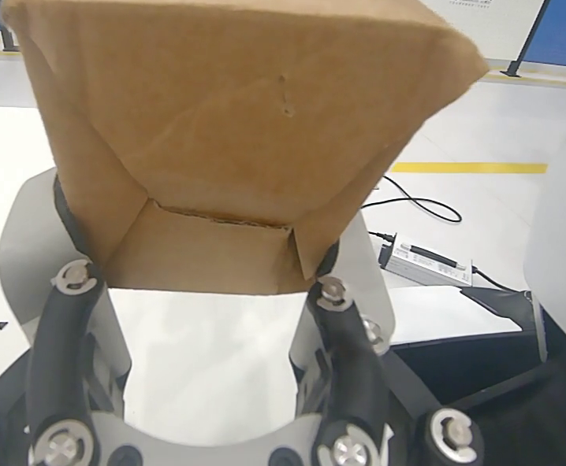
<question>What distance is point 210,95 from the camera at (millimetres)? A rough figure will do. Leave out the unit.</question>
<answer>62</answer>
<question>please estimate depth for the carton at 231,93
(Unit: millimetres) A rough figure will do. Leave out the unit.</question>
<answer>63</answer>
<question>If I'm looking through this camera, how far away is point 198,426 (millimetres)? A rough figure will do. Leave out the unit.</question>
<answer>256</answer>
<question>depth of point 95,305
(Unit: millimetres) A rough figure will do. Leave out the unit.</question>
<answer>81</answer>
